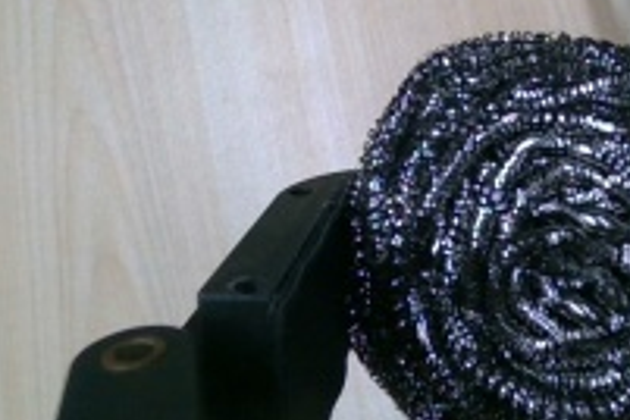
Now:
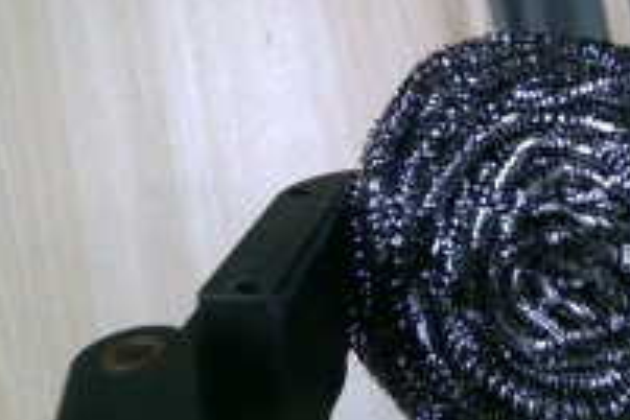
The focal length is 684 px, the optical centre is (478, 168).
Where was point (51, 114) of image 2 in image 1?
[172, 9]
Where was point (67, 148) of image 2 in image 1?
[188, 41]
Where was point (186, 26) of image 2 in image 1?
out of view
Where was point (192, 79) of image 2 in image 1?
out of view
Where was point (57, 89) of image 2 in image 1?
out of view
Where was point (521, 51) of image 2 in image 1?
on the gripper
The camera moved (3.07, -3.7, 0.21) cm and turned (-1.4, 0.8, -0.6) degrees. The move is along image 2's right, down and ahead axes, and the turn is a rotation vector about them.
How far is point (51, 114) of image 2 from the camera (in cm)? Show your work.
In image 1: (172, 9)
Lens distortion: small
Corrected for the turn = (172, 9) rotated by (1.4, -0.8, 0.6) degrees = (160, -13)
Disparity in y = -13 − 114 = -127 px
Pixels from centre = -13 − 168 = -181 px
Depth = (focal length × move down − pixels from centre × move ahead) ÷ disparity = (684 × (-3.7) − (-181) × 0.21) ÷ (-127) = (-2530.8 − (-38.01)) ÷ (-127) = -2492.79 ÷ (-127) = 19.6 cm
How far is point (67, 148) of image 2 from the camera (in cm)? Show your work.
In image 1: (188, 41)
Lens distortion: small
Corrected for the turn = (188, 41) rotated by (1.4, -0.8, 0.6) degrees = (177, 20)
Disparity in y = 20 − 148 = -128 px
Pixels from centre = 20 − 168 = -148 px
Depth = (focal length × move down − pixels from centre × move ahead) ÷ disparity = (684 × (-3.7) − (-148) × 0.21) ÷ (-128) = (-2530.8 − (-31.08)) ÷ (-128) = -2499.72 ÷ (-128) = 19.5 cm
